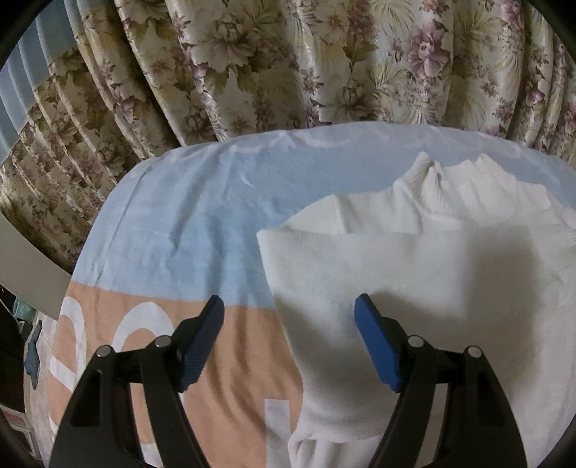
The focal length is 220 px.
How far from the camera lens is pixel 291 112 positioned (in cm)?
51.5

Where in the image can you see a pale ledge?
(30, 274)

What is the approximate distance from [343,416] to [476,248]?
15.6cm

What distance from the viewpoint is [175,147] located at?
1.657 ft

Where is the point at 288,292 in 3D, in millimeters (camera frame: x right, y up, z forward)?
(0, -37, 139)

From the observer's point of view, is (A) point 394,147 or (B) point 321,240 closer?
(B) point 321,240

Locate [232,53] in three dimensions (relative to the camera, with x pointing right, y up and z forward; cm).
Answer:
(-10.8, 35.1, 32.0)

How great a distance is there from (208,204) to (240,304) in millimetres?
119

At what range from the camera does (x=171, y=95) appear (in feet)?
1.288

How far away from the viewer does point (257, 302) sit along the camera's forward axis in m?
0.156

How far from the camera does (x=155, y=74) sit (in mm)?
331

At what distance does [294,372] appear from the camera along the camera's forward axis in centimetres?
12.3

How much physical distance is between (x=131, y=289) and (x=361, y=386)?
8.56 inches

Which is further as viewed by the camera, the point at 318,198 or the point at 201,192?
the point at 201,192

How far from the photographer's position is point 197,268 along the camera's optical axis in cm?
18.2

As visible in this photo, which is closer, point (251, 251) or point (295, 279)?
point (295, 279)

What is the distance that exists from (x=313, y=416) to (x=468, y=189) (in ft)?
0.776

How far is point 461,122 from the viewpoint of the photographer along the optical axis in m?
0.392
